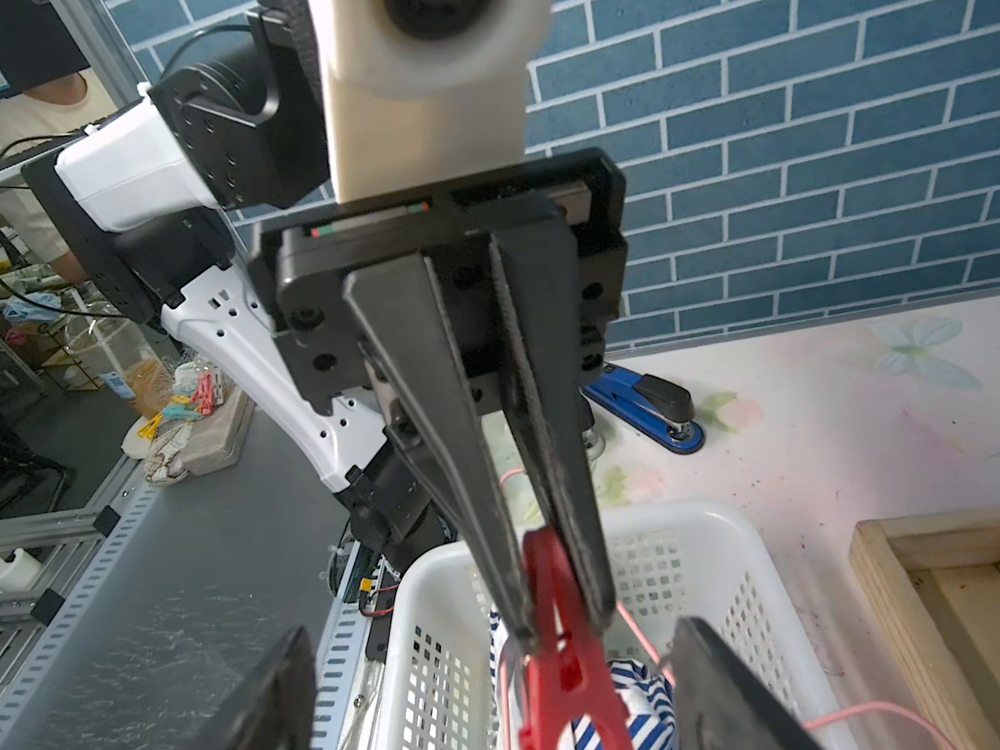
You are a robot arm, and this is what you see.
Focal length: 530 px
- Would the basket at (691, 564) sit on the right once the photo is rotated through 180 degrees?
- No.
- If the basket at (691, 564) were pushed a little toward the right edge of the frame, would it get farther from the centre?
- Yes.
